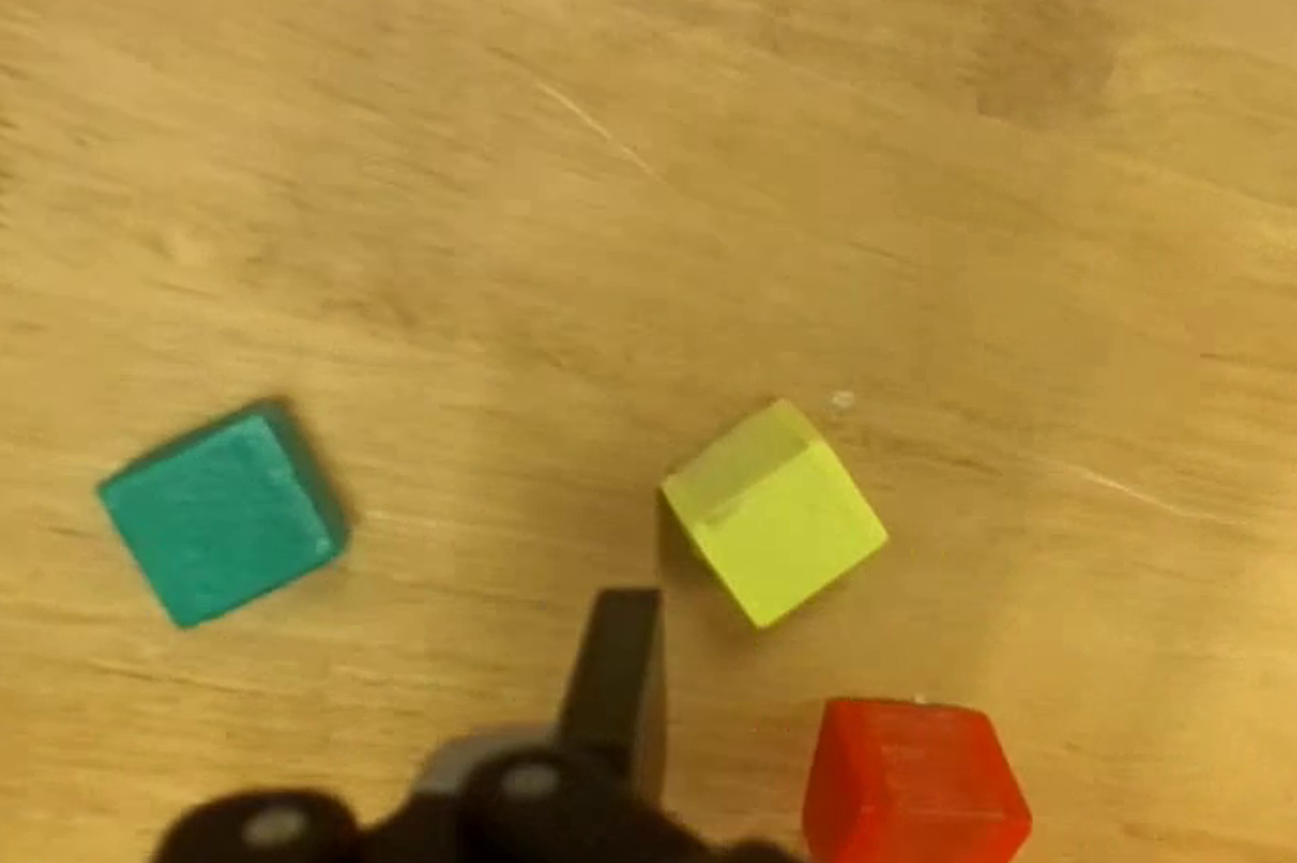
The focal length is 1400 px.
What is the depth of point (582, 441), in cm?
29.4
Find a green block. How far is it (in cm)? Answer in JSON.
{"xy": [227, 512], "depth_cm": 25.8}
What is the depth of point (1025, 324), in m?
0.308
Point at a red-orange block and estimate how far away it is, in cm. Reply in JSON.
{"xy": [919, 822], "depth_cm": 27.9}
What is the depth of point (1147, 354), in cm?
31.6
